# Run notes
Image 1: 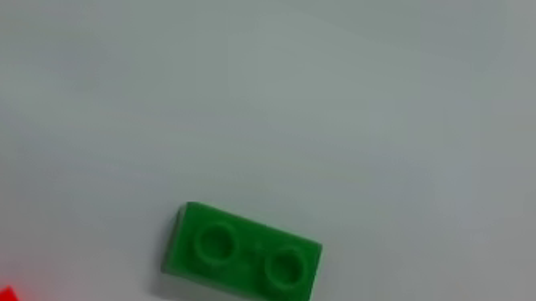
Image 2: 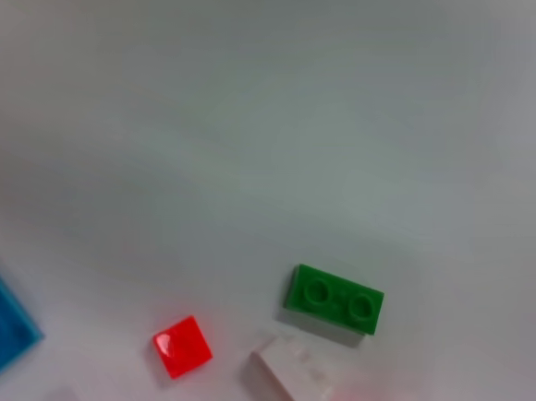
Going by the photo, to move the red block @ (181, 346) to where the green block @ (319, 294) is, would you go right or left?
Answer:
right
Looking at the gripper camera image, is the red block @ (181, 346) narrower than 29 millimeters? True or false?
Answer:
true
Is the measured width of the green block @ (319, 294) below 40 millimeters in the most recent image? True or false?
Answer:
true
